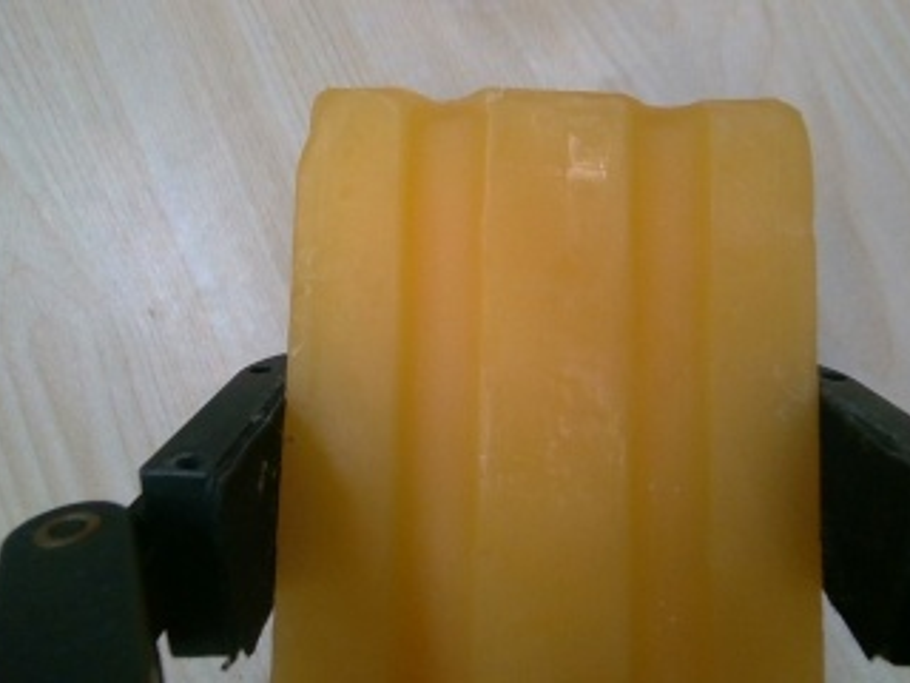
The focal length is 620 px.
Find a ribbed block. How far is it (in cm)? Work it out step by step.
Location: (550, 396)
Endpoints: (288, 385), (817, 385)
Span in pixels = 817 - 288 = 529 px
Real span ≈ 6.9 cm
Distance = focal length × real span / span in pixels = 620 × 6.9 / 529 = 8.1 cm
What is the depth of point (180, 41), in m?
0.15
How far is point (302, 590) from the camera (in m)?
0.08
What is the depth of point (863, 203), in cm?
14.5
